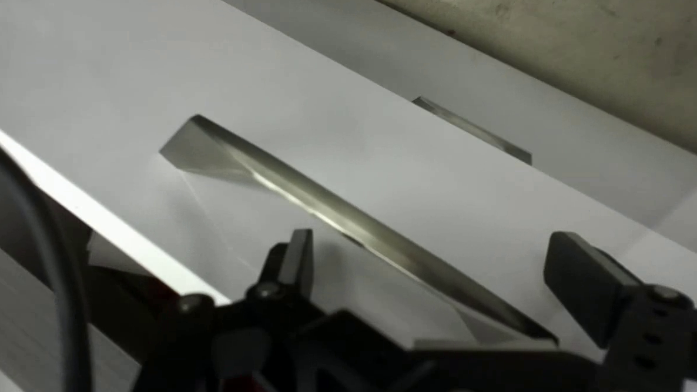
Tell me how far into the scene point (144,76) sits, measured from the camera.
22.2 centimetres
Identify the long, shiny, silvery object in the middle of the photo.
It is a metal handle on a white panel.
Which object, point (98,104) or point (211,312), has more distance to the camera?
Point (98,104)
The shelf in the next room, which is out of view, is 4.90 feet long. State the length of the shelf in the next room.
The shelf in the next room is 4.90 feet long.
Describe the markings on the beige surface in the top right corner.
Mottled with dark specks
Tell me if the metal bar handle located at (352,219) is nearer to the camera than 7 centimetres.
No
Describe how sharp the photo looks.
Slightly blurry and soft
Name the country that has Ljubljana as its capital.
Ljubljana is the capital of Slovenia.
